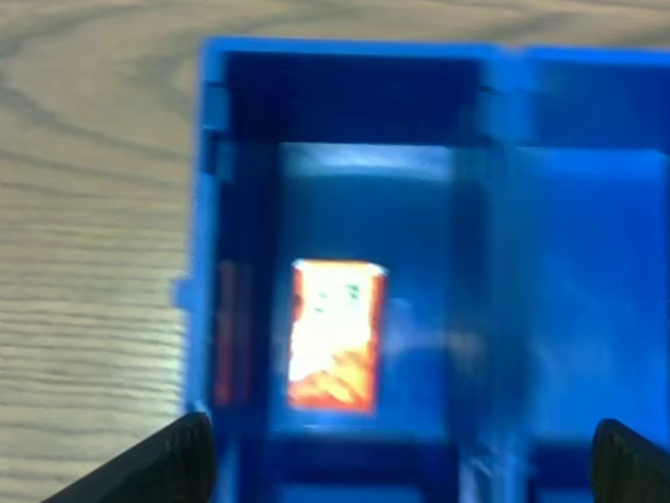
> Measure the width of the orange candy from the image. Give it in mm. Just the number.
39
> Say the depth of the tray. Give it in mm. Just the number.
176
> the depth at the orange candy? Give it in mm. Just the number.
223
> Could you tell me how long the orange candy is in the real world? Give it in mm. Just the number.
65
